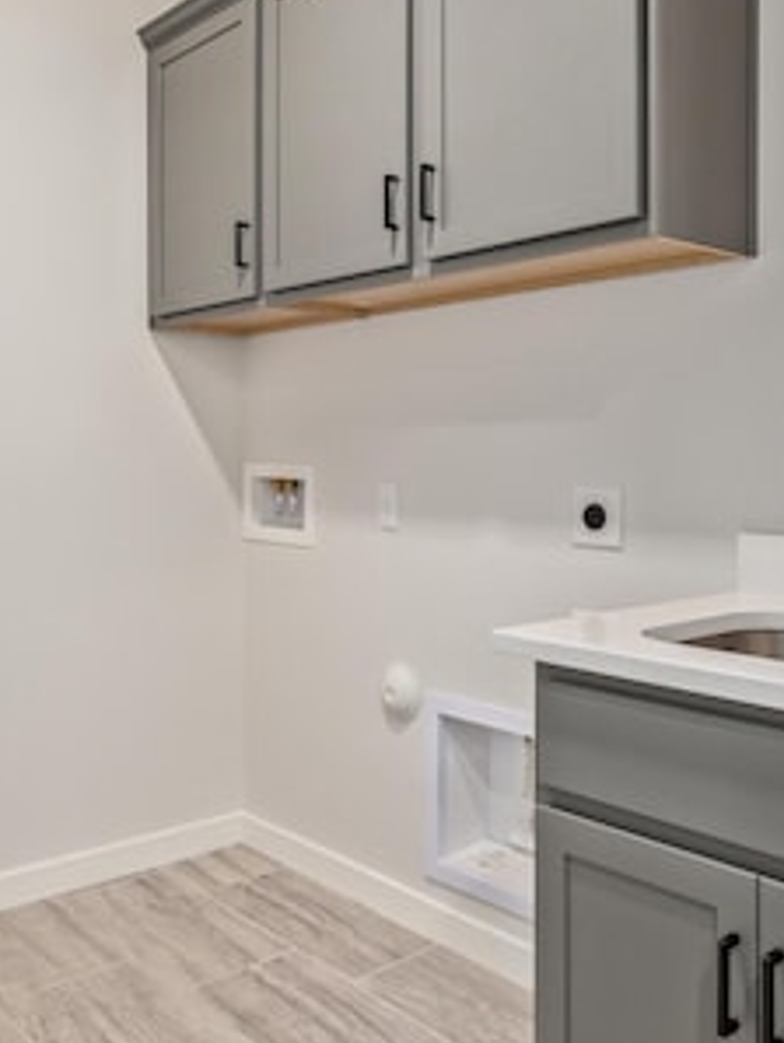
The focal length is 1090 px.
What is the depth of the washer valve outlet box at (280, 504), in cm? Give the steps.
Edge pixels: (280, 464), (280, 543)
Physical size: about 21.1 cm
Apparent size = 543 - 464 = 79 px
Depth = focal length * physical size / apparent size = 1090 * 21.1 / 79 = 291.1 cm
